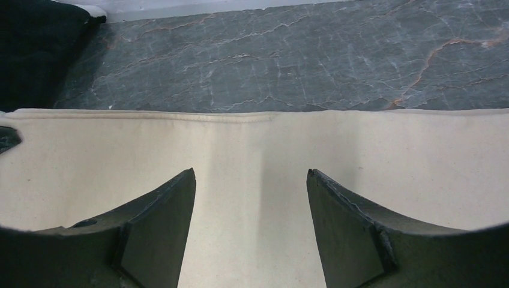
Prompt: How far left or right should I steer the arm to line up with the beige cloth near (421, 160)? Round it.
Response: 14 centimetres right

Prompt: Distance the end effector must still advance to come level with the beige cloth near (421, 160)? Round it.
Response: roughly 5 centimetres

